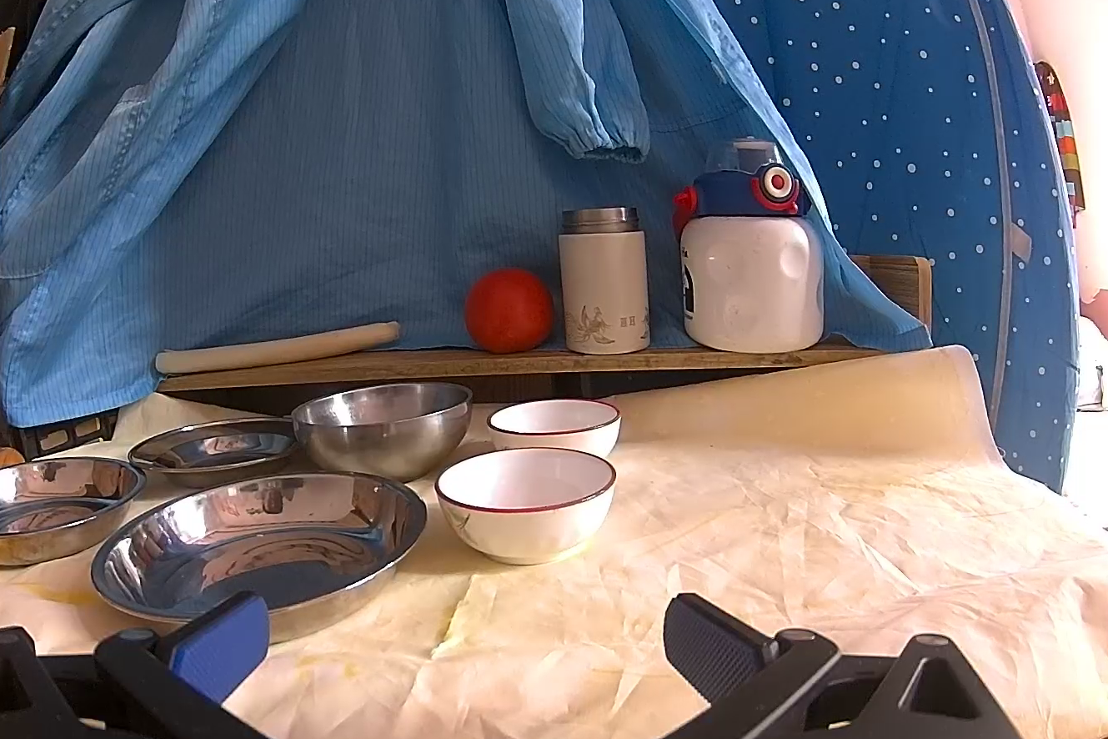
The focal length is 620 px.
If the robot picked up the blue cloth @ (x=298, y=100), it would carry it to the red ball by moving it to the right in the frame.
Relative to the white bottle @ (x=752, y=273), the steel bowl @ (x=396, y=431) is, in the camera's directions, 24.4 centimeters left, 11.2 centimeters down and 0.7 centimeters back.
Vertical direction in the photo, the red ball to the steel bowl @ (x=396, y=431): down.
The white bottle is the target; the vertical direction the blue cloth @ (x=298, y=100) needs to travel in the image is down.
